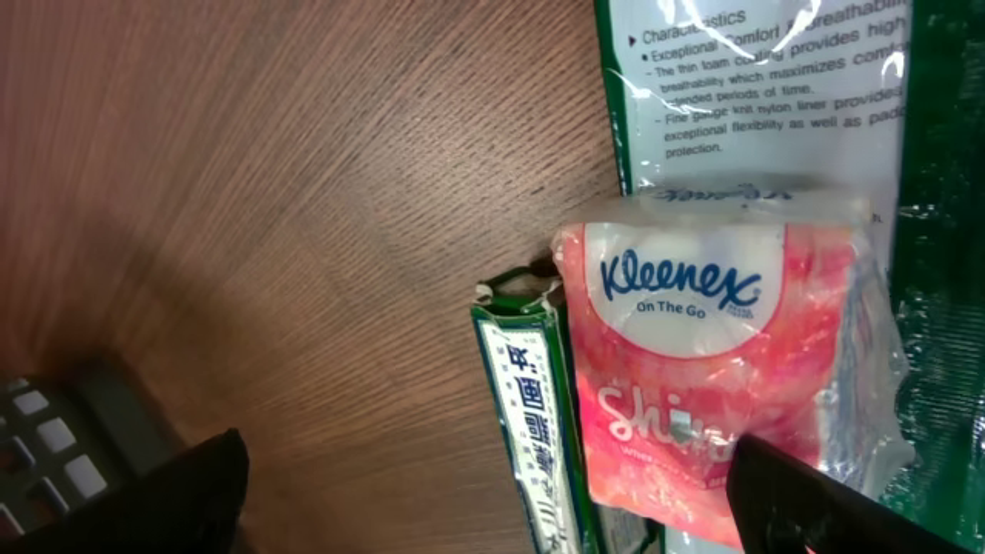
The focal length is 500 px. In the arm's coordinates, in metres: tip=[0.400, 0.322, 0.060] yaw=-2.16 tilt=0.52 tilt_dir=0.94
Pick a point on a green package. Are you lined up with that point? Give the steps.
Green package: at (771, 93)
Spot straight below the gripper: (562, 364)
Gap right in the image ≈ 0.033 m
Gap up in the image ≈ 0.064 m
Image right, in the arm's axes = (cos(yaw), sin(yaw)) = (cos(-2.16), sin(-2.16)) = (-0.556, -0.831)
Image up, in the arm's axes = (-sin(yaw), cos(yaw)) = (0.831, -0.556)
Move = gap right * image right + gap up * image up = 0.033 * (-0.556, -0.831) + 0.064 * (0.831, -0.556) = (0.035, -0.063) m
New position = tip + move = (0.400, 0.322) + (0.035, -0.063) = (0.435, 0.259) m
Distance to move = sqrt(0.035^2 + (-0.063)^2) = 0.072 m
Lined up (within 0.02 m)? 0.072 >= 0.02, so no
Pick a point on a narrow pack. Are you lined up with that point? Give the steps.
Narrow pack: at (530, 416)
Spot straight below the gripper: (562, 364)
Gap right in the image ≈ -0.009 m
Gap up in the image ≈ -0.021 m
Image right, in the arm's axes = (cos(yaw), sin(yaw)) = (cos(-2.16), sin(-2.16)) = (-0.556, -0.831)
Image up, in the arm's axes = (-sin(yaw), cos(yaw)) = (0.831, -0.556)
Move = gap right * image right + gap up * image up = -0.009 * (-0.556, -0.831) + (-0.021) * (0.831, -0.556) = (-0.012, 0.019) m
New position = tip + move = (0.400, 0.322) + (-0.012, 0.019) = (0.388, 0.341) m
Distance to move = sqrt((-0.012)^2 + 0.019^2) = 0.022 m
Lined up (within 0.02 m)? 0.022 >= 0.02, so no
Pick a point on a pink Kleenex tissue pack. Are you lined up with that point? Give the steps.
Pink Kleenex tissue pack: at (708, 370)
Spot straight below the gripper: (562, 364)
Gap right in the image ≈ 0.033 m
Gap up in the image ≈ 0.017 m
Image right, in the arm's axes = (cos(yaw), sin(yaw)) = (cos(-2.16), sin(-2.16)) = (-0.556, -0.831)
Image up, in the arm's axes = (-sin(yaw), cos(yaw)) = (0.831, -0.556)
Move = gap right * image right + gap up * image up = 0.033 * (-0.556, -0.831) + 0.017 * (0.831, -0.556) = (-0.004, -0.037) m
New position = tip + move = (0.400, 0.322) + (-0.004, -0.037) = (0.396, 0.285) m
Distance to move = sqrt((-0.004)^2 + (-0.037)^2) = 0.037 m
Lined up (within 0.02 m)? 0.037 >= 0.02, so no
